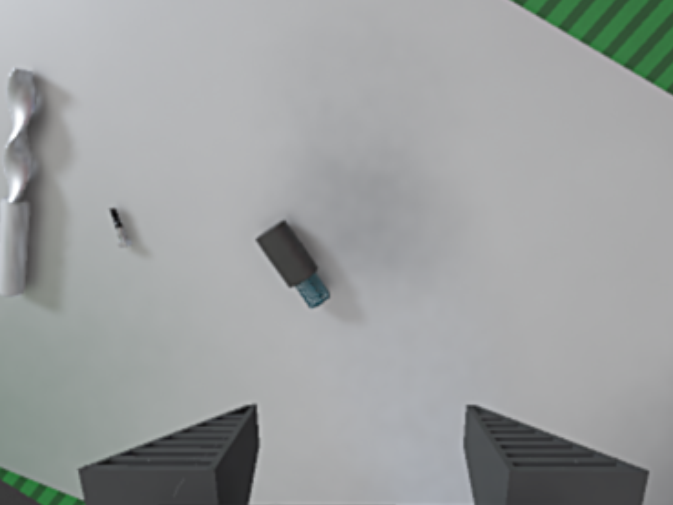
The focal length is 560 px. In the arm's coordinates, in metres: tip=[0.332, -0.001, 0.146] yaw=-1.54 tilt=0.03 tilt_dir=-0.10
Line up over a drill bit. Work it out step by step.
Drill bit: pixel (17, 183)
Spot straight below the gripper: (360, 292)
Gap right in the picture ≈ -0.161 m
Gap up in the picture ≈ 0.058 m
Picture right, in the arm's axes = (cos(yaw), sin(yaw)) = (cos(-1.54), sin(-1.54)) = (0.031, -1.000)
Picture up, in the arm's axes = (-sin(yaw), cos(yaw)) = (1.000, 0.031)
Move = gap right * picture right + gap up * picture up = -0.161 * (0.031, -1.000) + 0.058 * (1.000, 0.031) = (0.053, 0.163) m
New position = tip + move = (0.332, -0.001) + (0.053, 0.163) = (0.385, 0.162) m
Length of the move = sqrt(0.053^2 + 0.163^2) = 0.171 m
Lined up before the move (within 0.02 m)? 0.171 >= 0.02, so no
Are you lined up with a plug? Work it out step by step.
Plug: pixel (292, 263)
Spot straight below the gripper: (360, 292)
Gap right in the picture ≈ -0.032 m
Gap up in the picture ≈ 0.020 m
Picture right, in the arm's axes = (cos(yaw), sin(yaw)) = (cos(-1.54), sin(-1.54)) = (0.031, -1.000)
Picture up, in the arm's axes = (-sin(yaw), cos(yaw)) = (1.000, 0.031)
Move = gap right * picture right + gap up * picture up = -0.032 * (0.031, -1.000) + 0.020 * (1.000, 0.031) = (0.019, 0.033) m
New position = tip + move = (0.332, -0.001) + (0.019, 0.033) = (0.351, 0.032) m
Length of the move = sqrt(0.019^2 + 0.033^2) = 0.038 m
Lined up (within 0.02 m)? 0.038 >= 0.02, so no
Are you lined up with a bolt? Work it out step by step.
Bolt: pixel (119, 230)
Spot straight below the gripper: (360, 292)
Gap right in the picture ≈ -0.118 m
Gap up in the picture ≈ 0.035 m
Picture right, in the arm's axes = (cos(yaw), sin(yaw)) = (cos(-1.54), sin(-1.54)) = (0.031, -1.000)
Picture up, in the arm's axes = (-sin(yaw), cos(yaw)) = (1.000, 0.031)
Move = gap right * picture right + gap up * picture up = -0.118 * (0.031, -1.000) + 0.035 * (1.000, 0.031) = (0.031, 0.119) m
New position = tip + move = (0.332, -0.001) + (0.031, 0.119) = (0.363, 0.118) m
Length of the move = sqrt(0.031^2 + 0.119^2) = 0.123 m
Lined up (within 0.02 m)? 0.123 >= 0.02, so no
